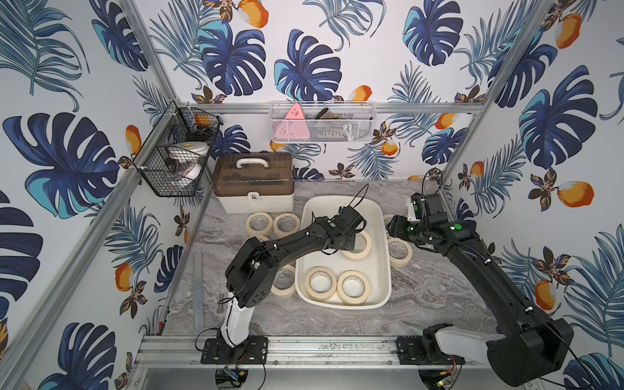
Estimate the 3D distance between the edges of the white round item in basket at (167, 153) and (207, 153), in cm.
12.7
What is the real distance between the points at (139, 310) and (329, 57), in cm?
102.7
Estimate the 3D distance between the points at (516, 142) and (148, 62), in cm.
125.8
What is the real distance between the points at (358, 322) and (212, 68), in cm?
101.4
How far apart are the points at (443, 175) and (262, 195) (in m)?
0.896
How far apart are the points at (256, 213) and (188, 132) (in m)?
0.431
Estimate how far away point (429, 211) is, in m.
0.590
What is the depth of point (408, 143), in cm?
110.0
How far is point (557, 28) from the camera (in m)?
0.683
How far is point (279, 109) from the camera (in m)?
0.939
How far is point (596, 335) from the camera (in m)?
0.567
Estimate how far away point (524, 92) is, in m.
0.789
